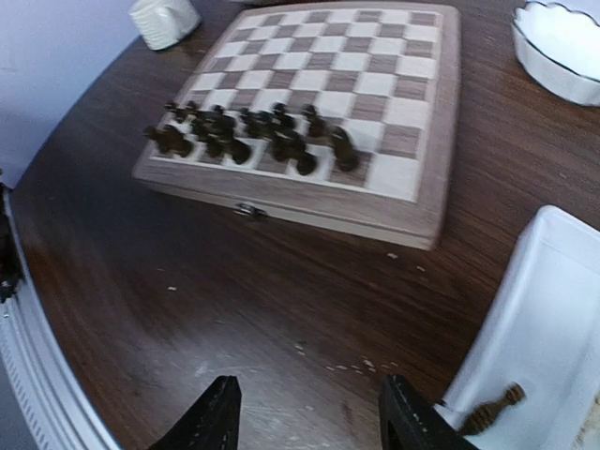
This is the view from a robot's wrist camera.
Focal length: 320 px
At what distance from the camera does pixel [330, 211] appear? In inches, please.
approximately 8.5 inches

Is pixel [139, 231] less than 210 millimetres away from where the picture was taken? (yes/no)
no

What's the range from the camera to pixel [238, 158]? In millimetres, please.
approximately 250 millimetres

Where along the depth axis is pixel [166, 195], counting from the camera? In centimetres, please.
approximately 29.9 centimetres

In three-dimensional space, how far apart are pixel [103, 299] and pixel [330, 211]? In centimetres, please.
approximately 24.1 centimetres

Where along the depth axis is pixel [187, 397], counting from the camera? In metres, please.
approximately 0.209 metres

